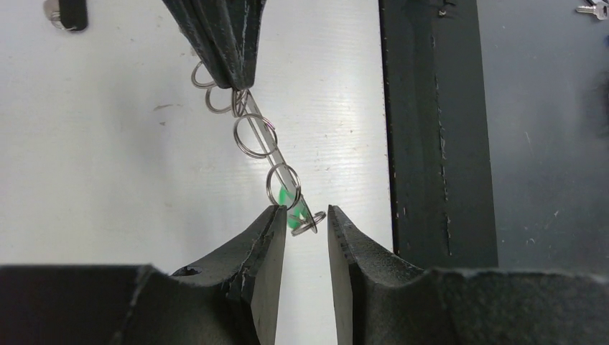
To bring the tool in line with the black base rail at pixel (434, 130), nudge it right.
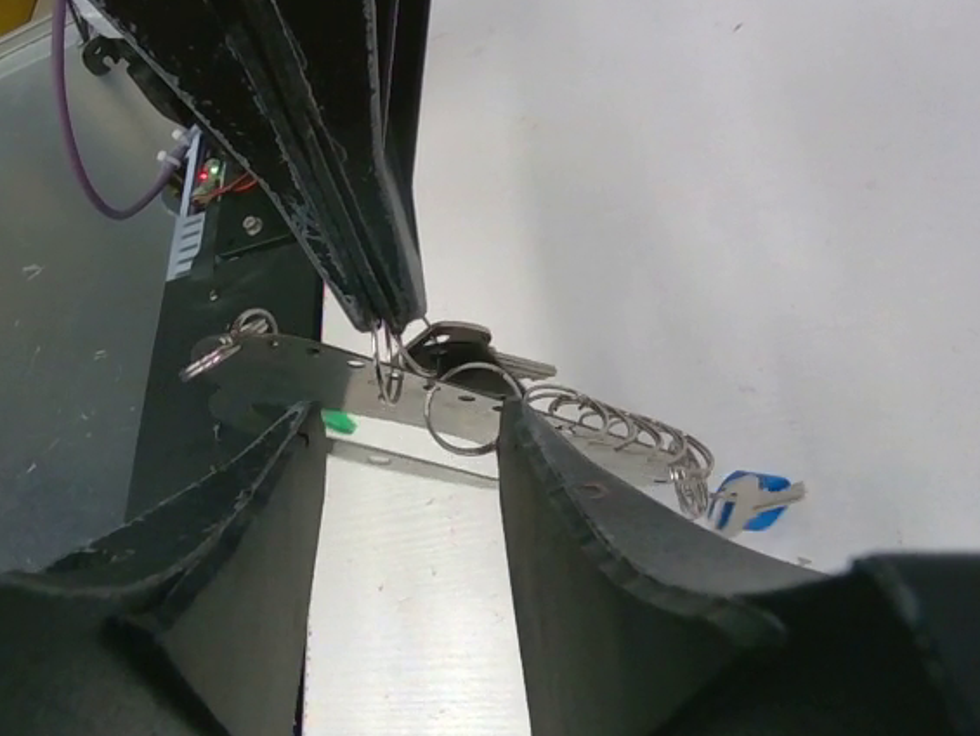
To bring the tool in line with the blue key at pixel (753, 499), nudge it right.
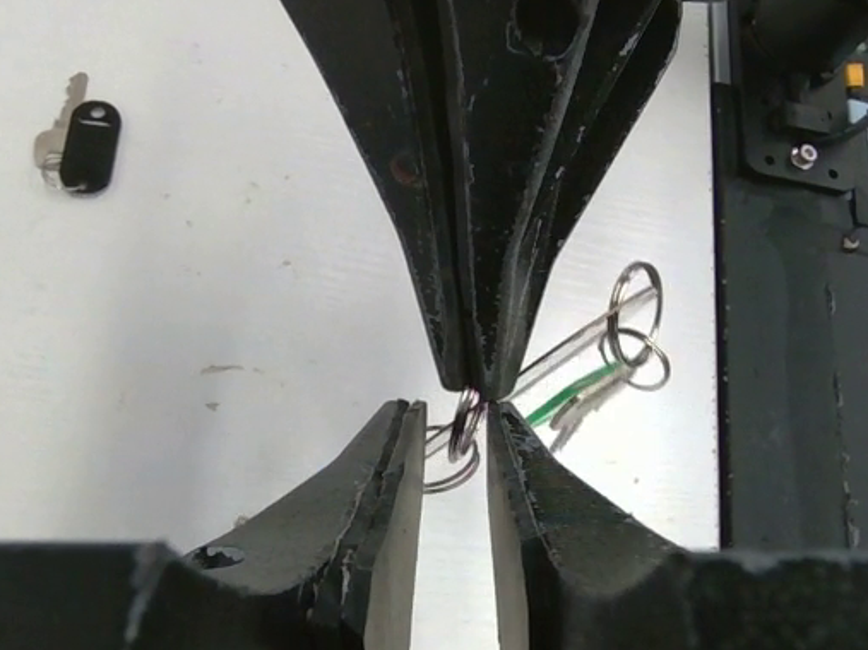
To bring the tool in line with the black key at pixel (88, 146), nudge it left.
